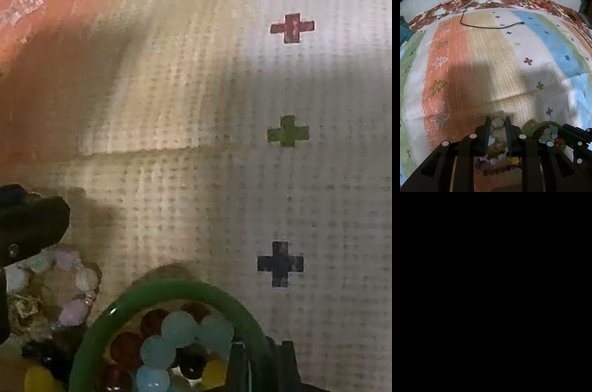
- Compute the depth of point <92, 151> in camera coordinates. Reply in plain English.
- About 7.5 in.
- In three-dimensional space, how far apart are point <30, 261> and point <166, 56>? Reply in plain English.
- Roughly 4.4 in.
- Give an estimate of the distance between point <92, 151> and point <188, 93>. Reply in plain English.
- ~1.9 in
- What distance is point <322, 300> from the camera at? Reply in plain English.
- It's roughly 5.3 in from the lens.
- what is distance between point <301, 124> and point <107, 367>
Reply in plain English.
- Somewhere around 4.5 in.
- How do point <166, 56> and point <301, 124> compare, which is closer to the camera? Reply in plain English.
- Looks like point <301, 124>.
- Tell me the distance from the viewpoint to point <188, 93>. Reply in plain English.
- It's 7.3 in away.
